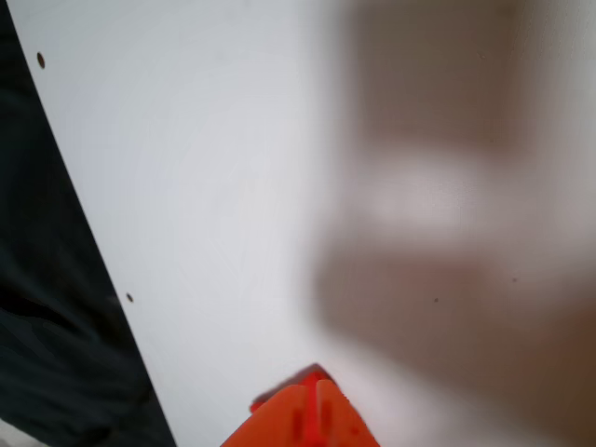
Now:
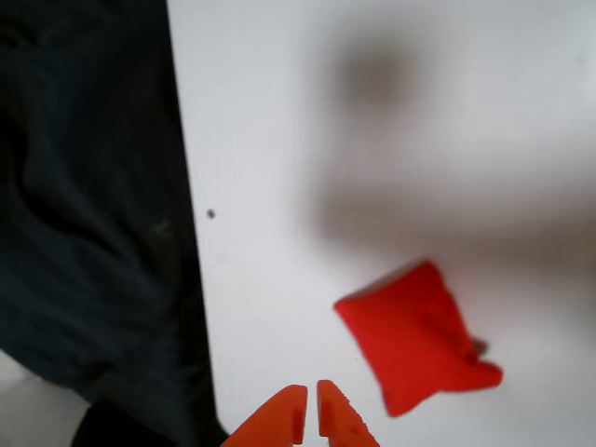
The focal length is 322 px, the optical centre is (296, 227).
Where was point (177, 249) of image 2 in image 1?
hidden
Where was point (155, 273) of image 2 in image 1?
[119, 345]
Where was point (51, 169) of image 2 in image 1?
out of view
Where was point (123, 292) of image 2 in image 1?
[93, 366]
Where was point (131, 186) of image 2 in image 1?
[74, 262]
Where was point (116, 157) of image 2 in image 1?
[53, 236]
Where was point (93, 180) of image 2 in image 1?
[35, 260]
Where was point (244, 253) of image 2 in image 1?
[169, 340]
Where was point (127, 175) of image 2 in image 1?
[67, 252]
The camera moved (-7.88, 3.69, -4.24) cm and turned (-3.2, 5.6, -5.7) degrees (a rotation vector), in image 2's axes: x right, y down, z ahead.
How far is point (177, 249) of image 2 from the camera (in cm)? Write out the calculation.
In image 1: hidden, so can't triangulate
Depth ≈ 39.3 cm
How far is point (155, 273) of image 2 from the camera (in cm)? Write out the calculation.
In image 1: (119, 345)
Lens distortion: small
Without the rotation = (119, 345) rotated by (3.2, -5.6, 5.7) degrees = (69, 311)
Shift in x = 69 − 155 = -86 px
Pixels from centre = 69 − 296 = -227 px
Depth = (focal length × move right − pixels from centre × move ahead) ÷ shift = (322 × (-7.88) − (-227) × (-4.24)) ÷ (-86) = (-2537.36 − 962.48) ÷ (-86) = -3499.84 ÷ (-86) = 40.7 cm
